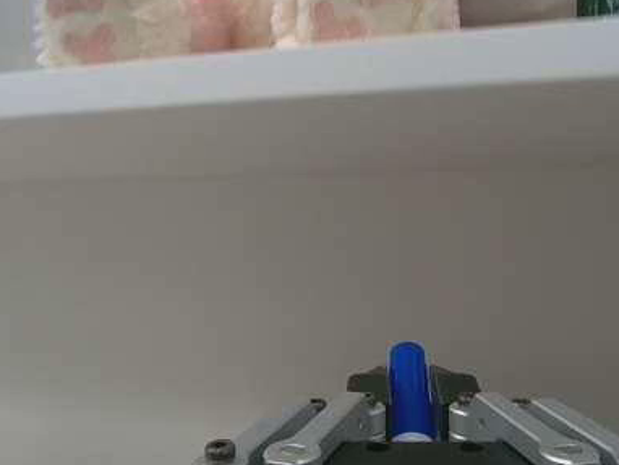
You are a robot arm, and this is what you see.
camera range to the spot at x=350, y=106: 0.23 m.
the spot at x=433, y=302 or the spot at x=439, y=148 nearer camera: The spot at x=439, y=148.
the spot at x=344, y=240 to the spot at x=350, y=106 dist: 0.24 m.
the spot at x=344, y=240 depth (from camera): 0.47 m.
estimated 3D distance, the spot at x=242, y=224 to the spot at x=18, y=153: 0.17 m.
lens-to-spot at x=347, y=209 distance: 0.47 m.
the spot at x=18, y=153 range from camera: 0.39 m.
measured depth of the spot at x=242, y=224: 0.50 m.
